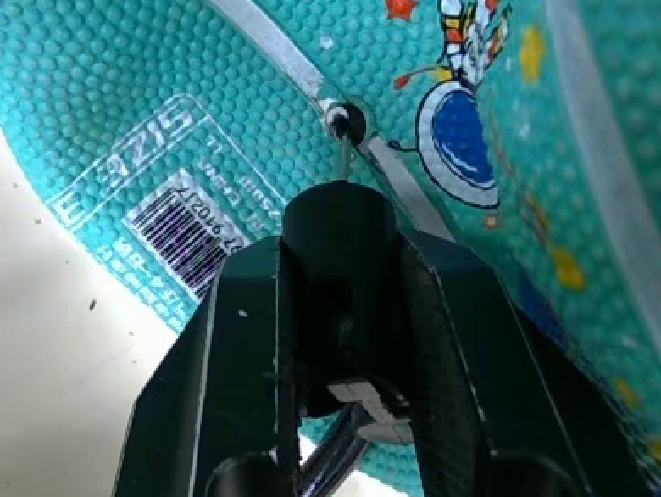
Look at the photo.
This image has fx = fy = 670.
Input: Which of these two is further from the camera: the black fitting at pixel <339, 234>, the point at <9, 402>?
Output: point at <9, 402>
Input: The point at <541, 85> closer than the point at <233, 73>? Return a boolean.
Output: True
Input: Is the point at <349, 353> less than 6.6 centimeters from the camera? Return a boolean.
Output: False
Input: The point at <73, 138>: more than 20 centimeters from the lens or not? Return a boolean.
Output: False
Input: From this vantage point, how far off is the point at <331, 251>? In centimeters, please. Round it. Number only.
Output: 9
